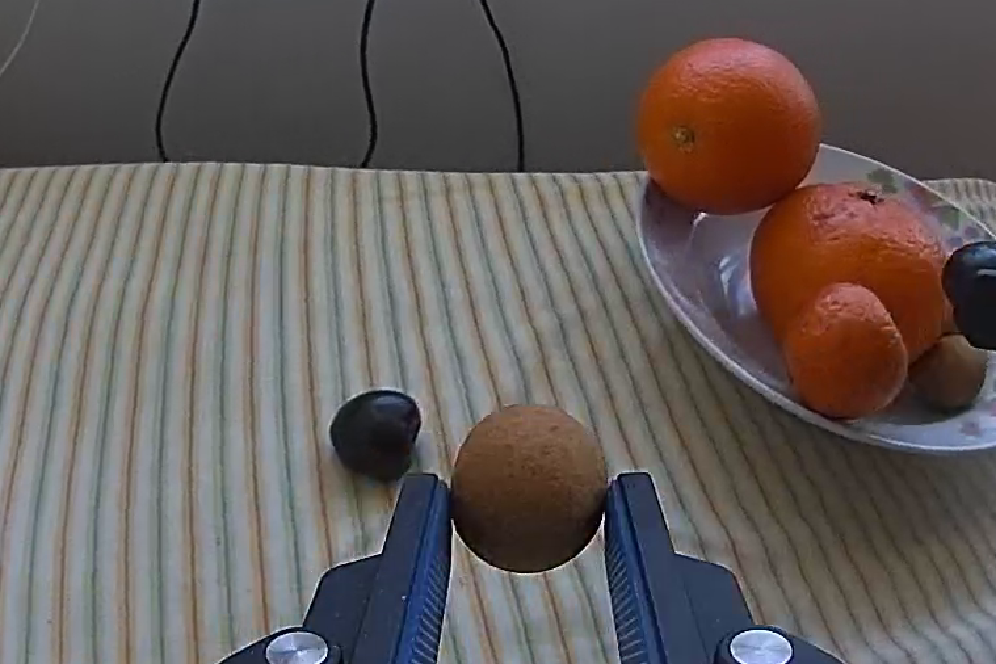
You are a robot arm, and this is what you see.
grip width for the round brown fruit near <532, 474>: 22 millimetres.
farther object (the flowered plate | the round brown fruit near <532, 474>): The flowered plate.
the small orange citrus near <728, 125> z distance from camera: 252 millimetres.
